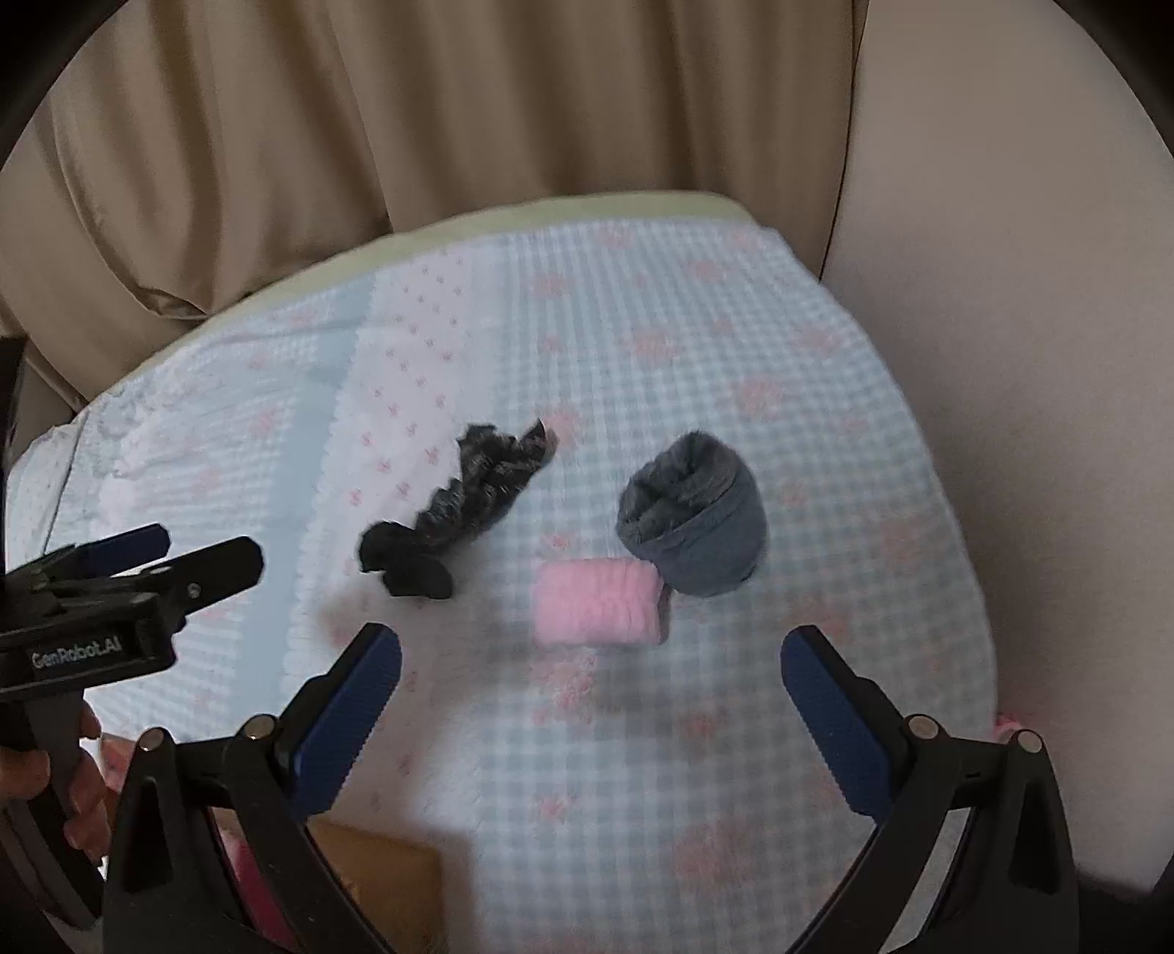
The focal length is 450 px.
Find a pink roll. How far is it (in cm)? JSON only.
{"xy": [585, 601], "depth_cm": 24.6}
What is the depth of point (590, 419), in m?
0.354
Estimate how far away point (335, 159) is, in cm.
48.8
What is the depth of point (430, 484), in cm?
34.3
